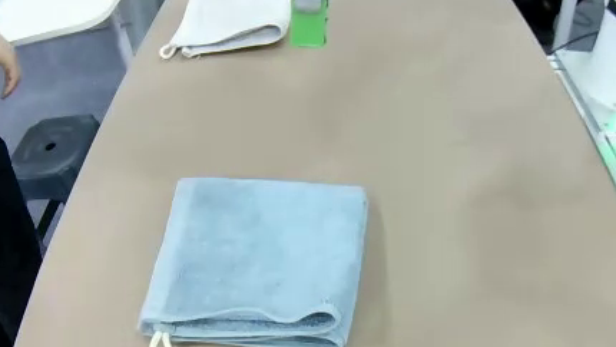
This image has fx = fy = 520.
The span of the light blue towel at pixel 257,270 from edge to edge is 178 millimetres.
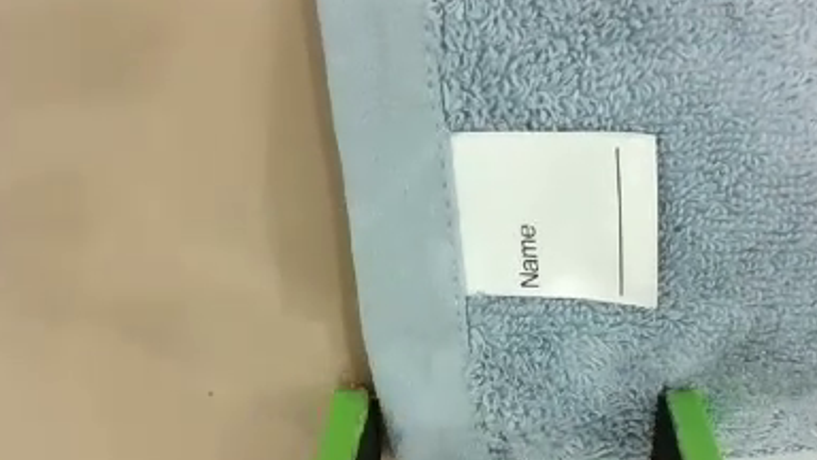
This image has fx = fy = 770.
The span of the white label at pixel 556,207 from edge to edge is 34 millimetres.
